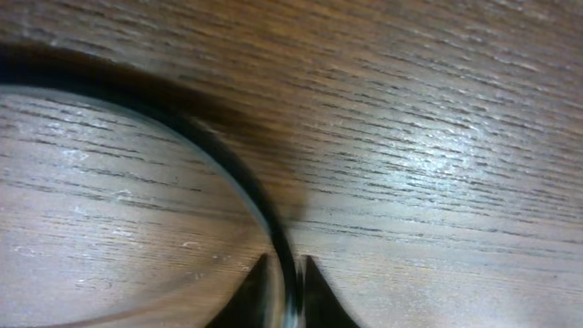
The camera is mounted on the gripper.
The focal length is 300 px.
Measured in 3D, the distance from pixel (396, 99) to pixel (535, 310) is 6.4 inches.
As the crow flies, pixel (502, 94) to pixel (517, 143) is 0.7 inches.
In camera coordinates, pixel (396, 99) has a depth of 2.7 inches.
The photo places pixel (502, 94) at a depth of 2.7 inches.
Of pixel (27, 270) and pixel (517, 143), the one sitting further away is pixel (27, 270).
